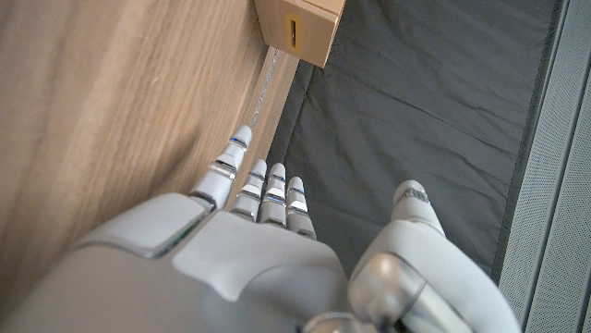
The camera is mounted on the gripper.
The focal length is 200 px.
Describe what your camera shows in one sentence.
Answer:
My grey robotic hand is reaching alongside a wood-grain piece of furniture, with a pulled-out wooden part at the top and dark fabric in the background.
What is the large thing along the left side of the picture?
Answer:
A wood-grain furniture panel
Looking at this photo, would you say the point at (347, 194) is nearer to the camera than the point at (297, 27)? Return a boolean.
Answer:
False
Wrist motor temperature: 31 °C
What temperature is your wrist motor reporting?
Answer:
31 °C
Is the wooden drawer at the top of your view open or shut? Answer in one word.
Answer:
Open
